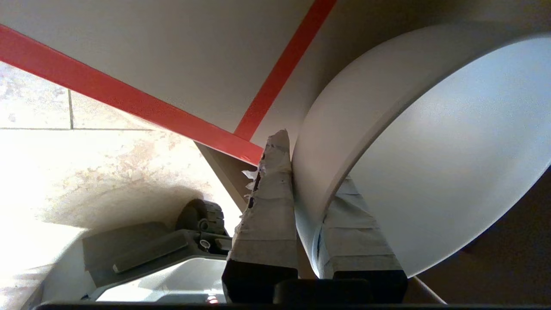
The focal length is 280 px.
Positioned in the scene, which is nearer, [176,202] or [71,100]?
[71,100]

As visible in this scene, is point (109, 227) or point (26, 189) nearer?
point (26, 189)

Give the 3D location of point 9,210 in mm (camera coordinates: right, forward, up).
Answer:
(-522, 543, -103)

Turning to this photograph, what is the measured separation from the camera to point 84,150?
56.2 cm

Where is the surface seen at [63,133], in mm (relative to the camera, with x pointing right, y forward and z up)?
(-405, 528, 47)

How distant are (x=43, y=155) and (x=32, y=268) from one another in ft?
0.944

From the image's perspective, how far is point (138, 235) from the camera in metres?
0.643

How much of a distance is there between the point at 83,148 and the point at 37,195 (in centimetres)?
13.2

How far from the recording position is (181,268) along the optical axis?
19.80 inches

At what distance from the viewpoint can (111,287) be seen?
460 mm

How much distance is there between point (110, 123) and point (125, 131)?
0.111 ft

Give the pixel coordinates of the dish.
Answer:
(430, 163)

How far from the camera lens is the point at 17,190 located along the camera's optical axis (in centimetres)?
53.4

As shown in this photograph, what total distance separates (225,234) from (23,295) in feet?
1.555

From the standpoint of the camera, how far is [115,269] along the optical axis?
48.3 centimetres

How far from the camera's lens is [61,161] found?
0.549m

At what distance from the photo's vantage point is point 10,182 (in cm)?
52.2
